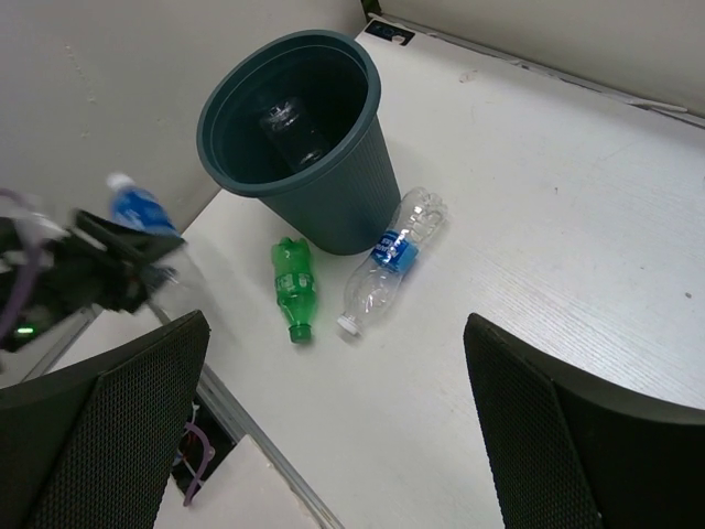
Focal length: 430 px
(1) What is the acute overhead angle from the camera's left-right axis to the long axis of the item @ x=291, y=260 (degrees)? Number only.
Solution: 80
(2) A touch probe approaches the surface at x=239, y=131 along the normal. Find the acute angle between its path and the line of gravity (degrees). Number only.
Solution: 77
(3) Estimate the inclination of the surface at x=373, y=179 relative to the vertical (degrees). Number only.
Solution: 8
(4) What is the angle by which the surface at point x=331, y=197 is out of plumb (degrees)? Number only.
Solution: 10
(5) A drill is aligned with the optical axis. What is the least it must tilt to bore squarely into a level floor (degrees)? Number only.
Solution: 30
